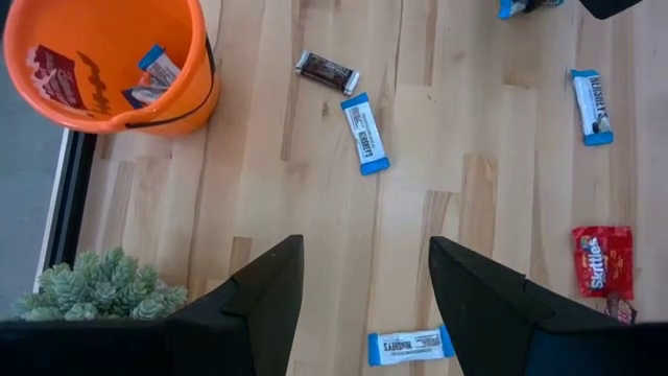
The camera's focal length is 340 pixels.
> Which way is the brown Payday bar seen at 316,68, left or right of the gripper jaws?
left
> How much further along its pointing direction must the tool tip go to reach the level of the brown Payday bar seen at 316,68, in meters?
0.346 m
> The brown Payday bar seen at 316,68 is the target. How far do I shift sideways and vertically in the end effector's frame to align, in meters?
left: 0.036 m and up: 0.056 m
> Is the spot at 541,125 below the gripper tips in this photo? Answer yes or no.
no
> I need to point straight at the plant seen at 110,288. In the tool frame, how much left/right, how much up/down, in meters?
left: 0.208 m and down: 0.124 m
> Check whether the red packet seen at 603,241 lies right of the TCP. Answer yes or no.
yes
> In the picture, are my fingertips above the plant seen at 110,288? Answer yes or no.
yes
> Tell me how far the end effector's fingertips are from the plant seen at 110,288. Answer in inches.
11.2 in
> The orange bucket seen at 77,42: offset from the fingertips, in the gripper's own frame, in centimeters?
left: 27.5 cm, up: 8.2 cm and forward: 27.4 cm
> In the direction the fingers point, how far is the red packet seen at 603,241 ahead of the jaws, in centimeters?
25.2 cm
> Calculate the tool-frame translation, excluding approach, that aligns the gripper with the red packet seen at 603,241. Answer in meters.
right: 0.301 m and down: 0.133 m
